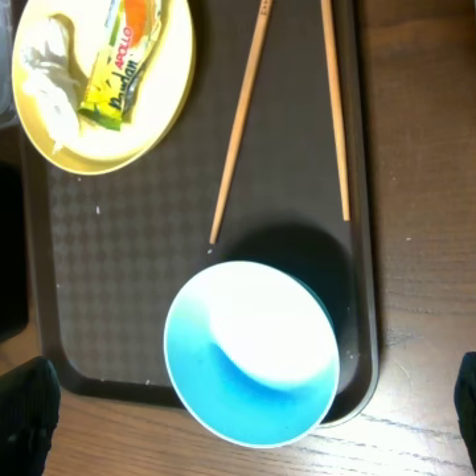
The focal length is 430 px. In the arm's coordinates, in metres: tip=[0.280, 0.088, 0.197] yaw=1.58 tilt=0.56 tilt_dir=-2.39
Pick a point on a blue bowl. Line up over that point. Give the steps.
Blue bowl: pixel (259, 410)
Spot straight below the gripper: (370, 284)
Error right in the image ≈ -0.072 m
Error up in the image ≈ -0.091 m
Image right, in the arm's axes = (cos(yaw), sin(yaw)) = (cos(1.58), sin(1.58)) = (-0.009, 1.000)
Image up, in the arm's axes = (-sin(yaw), cos(yaw)) = (-1.000, -0.009)
Move = error right × image right + error up × image up = -0.072 × (-0.009, 1.000) + (-0.091) × (-1.000, -0.009) = (0.092, -0.071) m
Target = tip + move = (0.280, 0.088) + (0.092, -0.071) = (0.372, 0.017) m
Length of the move = √(0.092² + (-0.071)²) = 0.116 m
Already lined up (within 0.02 m)? 0.116 ≥ 0.02, so no
